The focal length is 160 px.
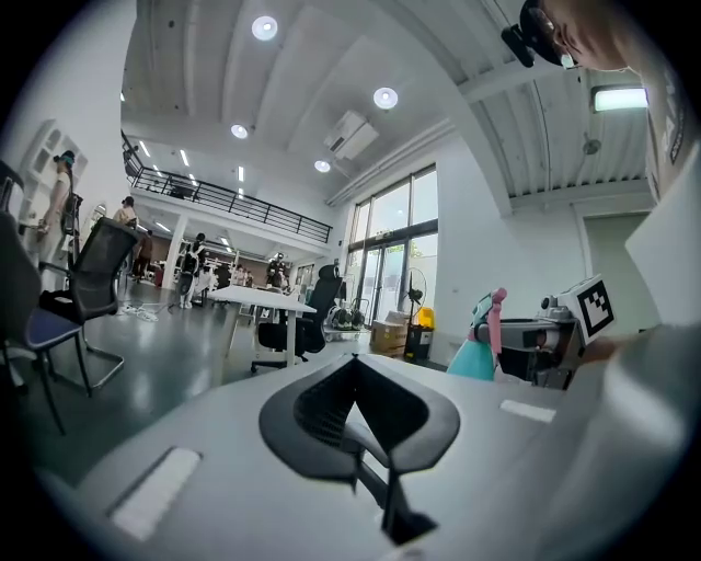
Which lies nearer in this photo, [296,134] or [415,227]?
[415,227]

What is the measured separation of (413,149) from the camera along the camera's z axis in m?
3.365

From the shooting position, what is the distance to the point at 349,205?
18.997 ft

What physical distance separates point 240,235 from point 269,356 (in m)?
5.808

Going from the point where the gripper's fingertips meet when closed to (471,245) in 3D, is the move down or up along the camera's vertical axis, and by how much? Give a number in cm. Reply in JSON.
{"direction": "up", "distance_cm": 58.4}

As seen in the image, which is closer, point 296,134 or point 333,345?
point 333,345

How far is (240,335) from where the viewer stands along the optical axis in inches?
79.23

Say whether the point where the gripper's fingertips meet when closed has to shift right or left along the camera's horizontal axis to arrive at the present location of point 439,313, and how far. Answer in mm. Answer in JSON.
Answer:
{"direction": "right", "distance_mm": 1464}

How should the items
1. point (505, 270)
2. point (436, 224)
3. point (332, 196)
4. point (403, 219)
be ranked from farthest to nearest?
1. point (332, 196)
2. point (403, 219)
3. point (436, 224)
4. point (505, 270)

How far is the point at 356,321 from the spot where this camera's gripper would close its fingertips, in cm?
303.2

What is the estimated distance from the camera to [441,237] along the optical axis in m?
2.797

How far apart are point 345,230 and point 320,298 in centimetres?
457.1

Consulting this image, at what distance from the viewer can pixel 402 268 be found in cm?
376.3

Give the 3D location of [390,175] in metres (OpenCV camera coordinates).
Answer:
(1.082, -2.902, 4.176)

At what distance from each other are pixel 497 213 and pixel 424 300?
205.0cm

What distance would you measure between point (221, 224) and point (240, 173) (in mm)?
2501

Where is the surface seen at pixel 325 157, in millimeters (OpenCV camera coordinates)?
(-931, -4302, 5062)

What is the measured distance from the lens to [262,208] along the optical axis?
502.0 cm

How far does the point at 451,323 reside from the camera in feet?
7.748

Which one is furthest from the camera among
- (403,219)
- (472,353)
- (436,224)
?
(403,219)

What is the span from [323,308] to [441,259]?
7.802ft

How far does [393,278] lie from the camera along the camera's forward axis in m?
3.987

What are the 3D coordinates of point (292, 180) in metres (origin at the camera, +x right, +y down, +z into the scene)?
(-2.231, -3.712, 5.518)

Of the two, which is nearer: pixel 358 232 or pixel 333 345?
pixel 333 345

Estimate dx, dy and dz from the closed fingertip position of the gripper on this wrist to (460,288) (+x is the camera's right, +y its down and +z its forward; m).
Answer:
(1.733, 0.113, 2.270)

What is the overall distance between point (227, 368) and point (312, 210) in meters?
6.019

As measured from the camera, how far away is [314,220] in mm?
6070
